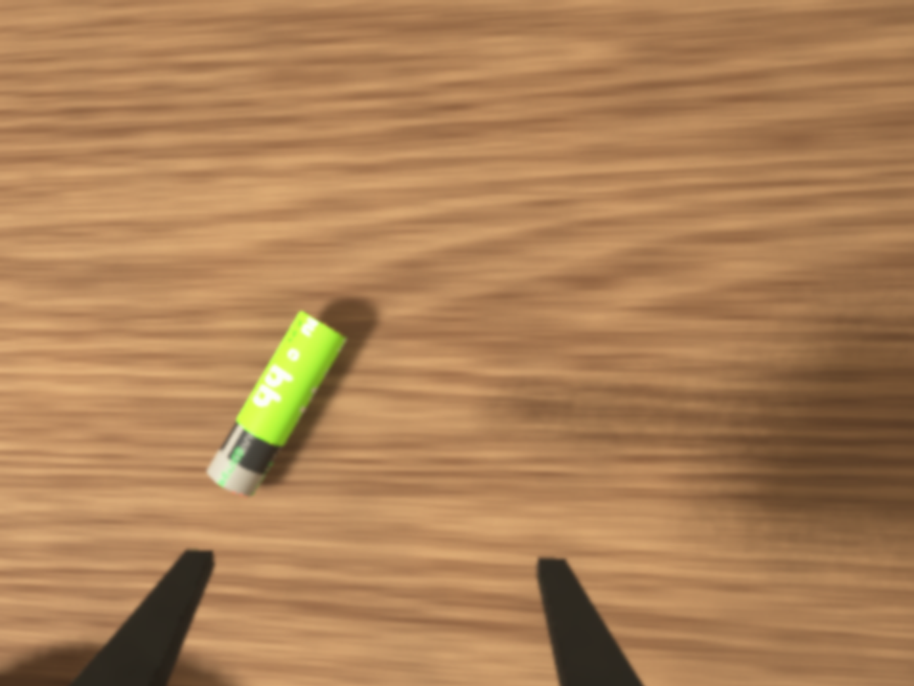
Robot, is the battery under 200 millimetres from your finger tips? Reply YES or NO.

YES

From this vantage point, how far off is the surface at (51, 162), in mm? Digits only.

275

How much do I need to move up or down, in my own frame, to center the gripper on the surface at (51, 162), in mm? Digits only. Use signs: + is down.

-76

Compute the depth of the surface at (13, 70) in camera coordinates. (Unit: mm) Digits only.

277

Move the jaws to point at the surface at (13, 70): how far each way, in mm? Digits only. Count left and down as positive.

(147, -108)

The surface at (526, 513): still ahead of the fingertips after they advance 100 millimetres in the direction they face? Reply YES or NO.

NO

